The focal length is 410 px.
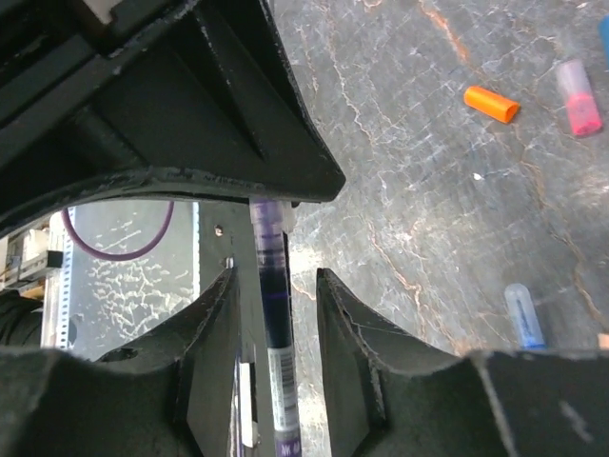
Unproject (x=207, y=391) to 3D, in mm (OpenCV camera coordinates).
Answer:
(-19, 32, 80)

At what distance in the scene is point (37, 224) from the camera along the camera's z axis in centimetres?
75.4

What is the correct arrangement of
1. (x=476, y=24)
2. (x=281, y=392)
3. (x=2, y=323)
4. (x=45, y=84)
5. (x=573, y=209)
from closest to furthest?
(x=45, y=84), (x=281, y=392), (x=573, y=209), (x=476, y=24), (x=2, y=323)

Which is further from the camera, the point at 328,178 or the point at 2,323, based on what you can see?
the point at 2,323

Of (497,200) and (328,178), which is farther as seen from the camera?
(497,200)

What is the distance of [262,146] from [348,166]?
207mm

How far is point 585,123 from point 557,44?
0.056 meters

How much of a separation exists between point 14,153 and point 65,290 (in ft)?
2.242

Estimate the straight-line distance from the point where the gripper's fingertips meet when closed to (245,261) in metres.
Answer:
0.238

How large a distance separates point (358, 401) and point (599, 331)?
0.202m

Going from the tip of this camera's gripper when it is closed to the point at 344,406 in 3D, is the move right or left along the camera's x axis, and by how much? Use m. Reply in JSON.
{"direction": "right", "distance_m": 0.018}

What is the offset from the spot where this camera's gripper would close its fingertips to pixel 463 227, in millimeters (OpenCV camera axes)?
(109, -18, 113)

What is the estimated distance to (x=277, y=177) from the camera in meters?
0.131

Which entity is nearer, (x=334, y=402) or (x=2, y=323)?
(x=334, y=402)

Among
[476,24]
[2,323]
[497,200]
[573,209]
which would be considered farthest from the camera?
[2,323]

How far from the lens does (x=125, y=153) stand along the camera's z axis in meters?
0.089

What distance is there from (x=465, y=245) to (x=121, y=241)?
1.485 ft

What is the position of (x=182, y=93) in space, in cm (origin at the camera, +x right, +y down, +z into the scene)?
(-3.2, -3.5, 10.7)

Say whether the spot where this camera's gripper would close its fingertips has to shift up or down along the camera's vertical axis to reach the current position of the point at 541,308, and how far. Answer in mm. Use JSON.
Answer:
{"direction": "down", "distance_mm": 26}

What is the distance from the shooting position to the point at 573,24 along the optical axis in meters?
0.239

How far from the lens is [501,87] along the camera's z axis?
0.850 feet

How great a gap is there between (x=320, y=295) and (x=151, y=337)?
57mm

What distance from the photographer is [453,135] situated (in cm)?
27.4

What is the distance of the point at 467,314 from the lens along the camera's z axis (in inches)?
9.97

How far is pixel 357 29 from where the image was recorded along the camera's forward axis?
1.111 feet

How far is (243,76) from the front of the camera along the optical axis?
0.122m

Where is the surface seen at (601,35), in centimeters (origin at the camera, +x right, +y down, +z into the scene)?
(15.7, -10.2, 22.6)
